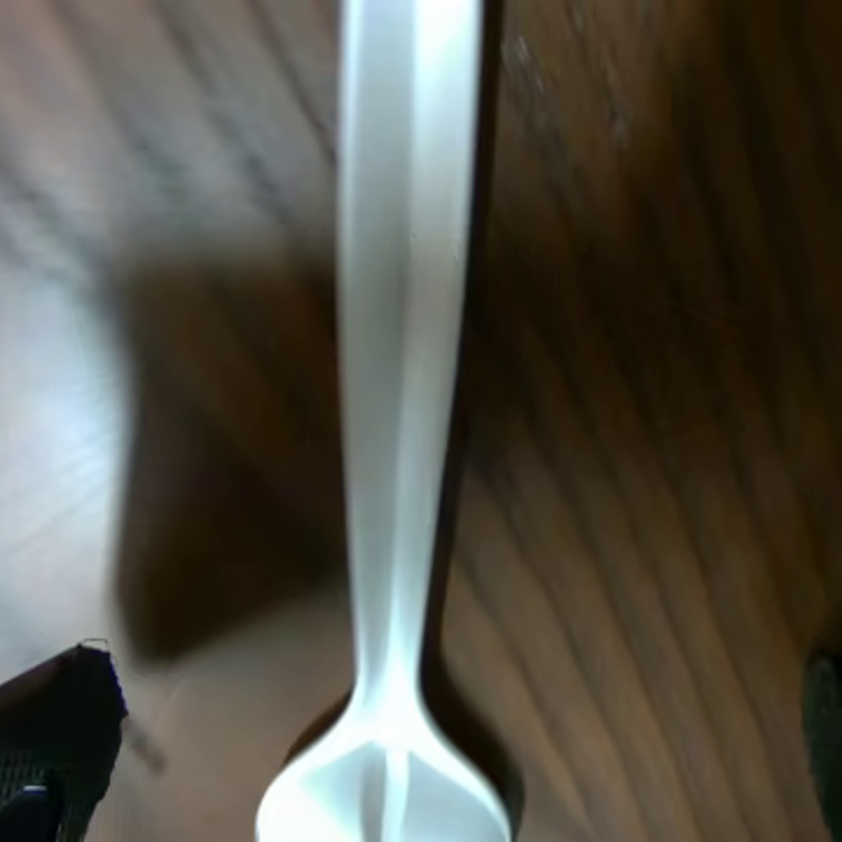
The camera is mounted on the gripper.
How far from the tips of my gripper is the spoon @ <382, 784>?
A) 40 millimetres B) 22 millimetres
B
